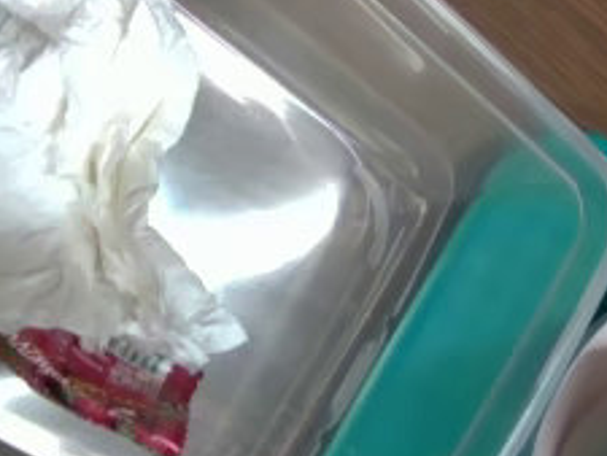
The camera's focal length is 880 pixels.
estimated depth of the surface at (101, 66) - 27.6 cm.
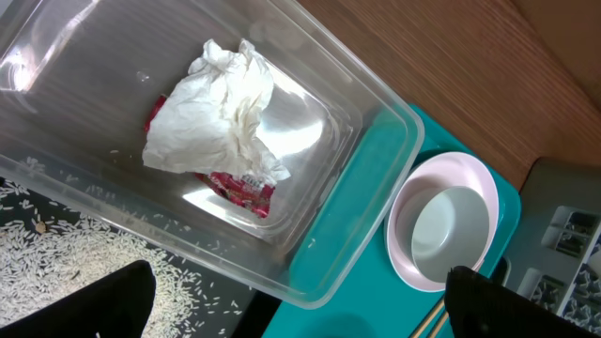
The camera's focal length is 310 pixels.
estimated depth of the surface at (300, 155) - 33.3 cm.
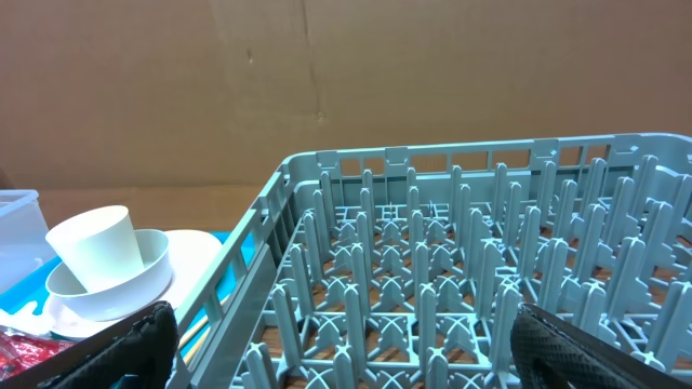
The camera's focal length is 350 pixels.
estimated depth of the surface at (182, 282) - 39.1 cm.
